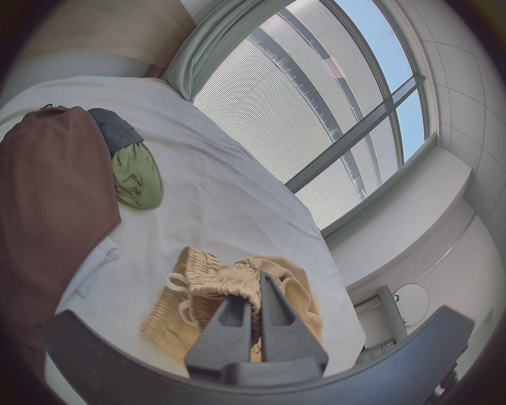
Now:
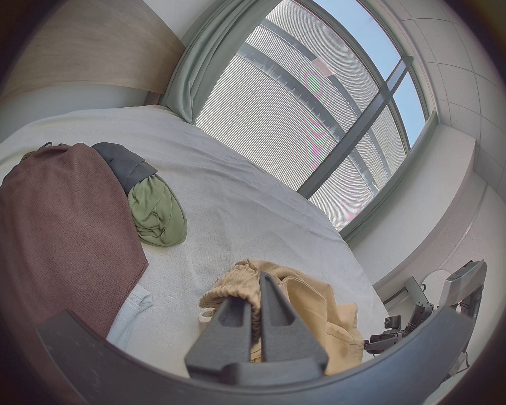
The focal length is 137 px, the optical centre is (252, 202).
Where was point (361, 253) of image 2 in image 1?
[338, 254]
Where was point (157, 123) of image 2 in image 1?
[154, 96]
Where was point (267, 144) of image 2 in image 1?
[262, 133]
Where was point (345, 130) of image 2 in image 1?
[343, 133]
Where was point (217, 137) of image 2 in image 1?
[213, 119]
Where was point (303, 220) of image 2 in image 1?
[284, 211]
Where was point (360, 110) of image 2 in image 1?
[363, 117]
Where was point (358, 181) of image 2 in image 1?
[348, 185]
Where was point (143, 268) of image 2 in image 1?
[115, 224]
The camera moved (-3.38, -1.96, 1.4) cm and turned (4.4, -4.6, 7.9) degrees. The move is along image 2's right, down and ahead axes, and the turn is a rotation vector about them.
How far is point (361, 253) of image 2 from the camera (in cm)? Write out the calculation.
Same point in image 1: (338, 254)
Lens distortion: too large to triangulate
Estimated depth ≈ 151.3 cm
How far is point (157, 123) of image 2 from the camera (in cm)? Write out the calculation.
Same point in image 1: (154, 96)
Lens distortion: too large to triangulate
Estimated depth ≈ 50.4 cm
